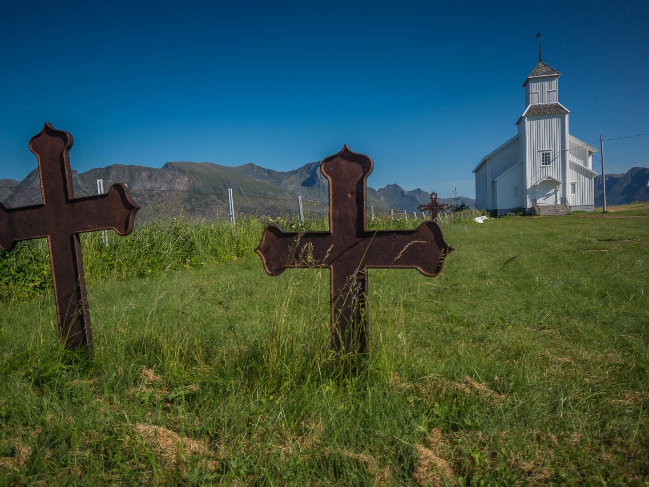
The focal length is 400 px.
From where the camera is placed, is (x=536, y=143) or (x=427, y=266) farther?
(x=536, y=143)

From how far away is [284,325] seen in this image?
109 inches

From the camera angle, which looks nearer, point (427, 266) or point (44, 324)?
point (427, 266)

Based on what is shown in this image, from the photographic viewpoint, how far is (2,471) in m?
1.68

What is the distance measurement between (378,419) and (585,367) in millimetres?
1651

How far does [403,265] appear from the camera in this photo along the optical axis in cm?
236

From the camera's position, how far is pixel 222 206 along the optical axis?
35.1 ft

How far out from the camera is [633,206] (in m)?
37.3

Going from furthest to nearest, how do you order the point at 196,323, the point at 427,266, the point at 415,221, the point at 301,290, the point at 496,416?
the point at 415,221
the point at 301,290
the point at 196,323
the point at 427,266
the point at 496,416

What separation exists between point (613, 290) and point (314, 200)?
40.9 ft

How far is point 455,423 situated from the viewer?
193 cm

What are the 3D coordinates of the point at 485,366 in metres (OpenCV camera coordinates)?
(1.00, 0.77, 2.47)

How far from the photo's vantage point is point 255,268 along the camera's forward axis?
7.18m

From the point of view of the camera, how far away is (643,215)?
2418 cm

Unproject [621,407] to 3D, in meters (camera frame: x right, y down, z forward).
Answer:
(1.50, 0.83, 2.00)

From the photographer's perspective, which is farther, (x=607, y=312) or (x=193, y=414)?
(x=607, y=312)

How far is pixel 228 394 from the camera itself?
2203 mm

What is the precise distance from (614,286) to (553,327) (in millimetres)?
1966

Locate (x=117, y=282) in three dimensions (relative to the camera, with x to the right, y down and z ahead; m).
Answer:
(-3.12, 0.59, 6.01)

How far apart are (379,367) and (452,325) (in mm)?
1709

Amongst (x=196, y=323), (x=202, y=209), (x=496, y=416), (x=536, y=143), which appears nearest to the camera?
(x=496, y=416)

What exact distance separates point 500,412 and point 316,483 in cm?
97

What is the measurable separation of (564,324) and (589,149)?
3891cm
